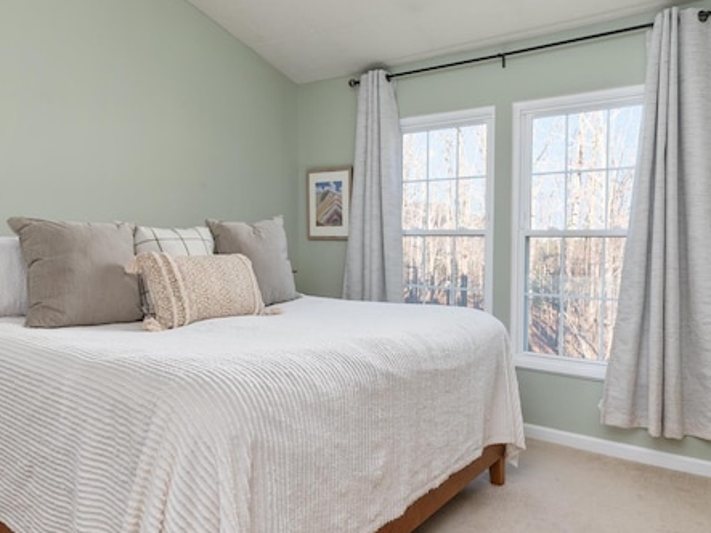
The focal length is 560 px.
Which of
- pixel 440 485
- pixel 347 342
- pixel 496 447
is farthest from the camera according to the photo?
pixel 496 447

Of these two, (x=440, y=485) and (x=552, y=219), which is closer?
(x=440, y=485)

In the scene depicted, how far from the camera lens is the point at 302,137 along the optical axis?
4.21m

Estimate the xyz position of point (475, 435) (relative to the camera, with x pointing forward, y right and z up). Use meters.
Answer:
(2.31, 0.49, -0.68)

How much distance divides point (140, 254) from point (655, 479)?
2588 millimetres

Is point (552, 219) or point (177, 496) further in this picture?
point (552, 219)

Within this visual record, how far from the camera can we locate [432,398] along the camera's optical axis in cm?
201

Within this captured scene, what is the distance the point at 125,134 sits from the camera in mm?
3110

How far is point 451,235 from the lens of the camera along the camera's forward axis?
11.8 feet

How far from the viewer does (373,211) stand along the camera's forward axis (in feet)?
12.0

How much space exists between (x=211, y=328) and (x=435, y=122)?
2.17 meters

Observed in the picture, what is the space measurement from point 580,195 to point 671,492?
5.01 feet

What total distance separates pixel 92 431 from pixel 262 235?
1.69 metres

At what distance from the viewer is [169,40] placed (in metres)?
3.30

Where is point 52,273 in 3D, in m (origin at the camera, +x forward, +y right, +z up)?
(2.15, -1.17, -0.03)

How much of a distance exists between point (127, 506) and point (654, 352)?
2454 mm

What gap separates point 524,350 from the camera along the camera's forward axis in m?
3.35

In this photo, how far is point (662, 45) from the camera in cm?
267

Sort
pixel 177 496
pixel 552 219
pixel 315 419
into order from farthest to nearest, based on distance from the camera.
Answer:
pixel 552 219, pixel 315 419, pixel 177 496

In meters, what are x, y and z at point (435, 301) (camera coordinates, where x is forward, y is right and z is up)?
(3.69, 0.52, -0.22)

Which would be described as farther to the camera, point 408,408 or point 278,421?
point 408,408

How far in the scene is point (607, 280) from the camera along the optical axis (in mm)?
3095

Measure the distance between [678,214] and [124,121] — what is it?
2.93 metres
